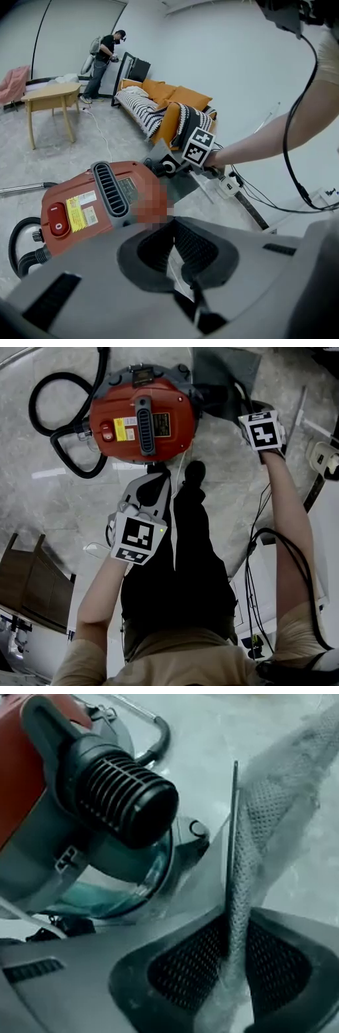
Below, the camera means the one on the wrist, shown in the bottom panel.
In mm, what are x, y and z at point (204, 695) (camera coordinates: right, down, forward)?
(114, -769, 650)

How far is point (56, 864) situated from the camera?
16.4 cm

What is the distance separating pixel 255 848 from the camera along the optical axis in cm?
9.3

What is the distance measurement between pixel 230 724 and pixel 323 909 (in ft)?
2.317

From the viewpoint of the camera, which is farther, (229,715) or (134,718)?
(134,718)

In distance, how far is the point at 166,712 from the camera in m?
0.673

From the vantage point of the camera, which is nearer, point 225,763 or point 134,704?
point 225,763

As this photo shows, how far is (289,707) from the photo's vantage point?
51.2 centimetres

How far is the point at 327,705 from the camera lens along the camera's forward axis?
0.459 m

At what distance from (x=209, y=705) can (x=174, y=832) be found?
66.1cm

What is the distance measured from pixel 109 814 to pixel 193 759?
565 millimetres

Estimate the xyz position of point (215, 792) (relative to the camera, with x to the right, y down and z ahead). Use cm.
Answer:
(12.7, -20.4, 51.3)

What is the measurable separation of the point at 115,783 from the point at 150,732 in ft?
2.387

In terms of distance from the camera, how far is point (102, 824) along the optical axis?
116 mm

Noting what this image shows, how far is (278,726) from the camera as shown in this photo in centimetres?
50.5

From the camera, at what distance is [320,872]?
1.249ft

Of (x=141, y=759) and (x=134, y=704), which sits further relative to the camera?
(x=134, y=704)

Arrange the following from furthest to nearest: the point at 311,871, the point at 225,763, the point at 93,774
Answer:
the point at 225,763 → the point at 311,871 → the point at 93,774

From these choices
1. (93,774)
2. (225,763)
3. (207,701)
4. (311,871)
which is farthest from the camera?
(207,701)

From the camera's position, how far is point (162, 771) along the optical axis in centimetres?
58.4

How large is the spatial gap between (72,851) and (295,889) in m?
0.452

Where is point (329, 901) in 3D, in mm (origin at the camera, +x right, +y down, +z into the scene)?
(376, 119, 362)
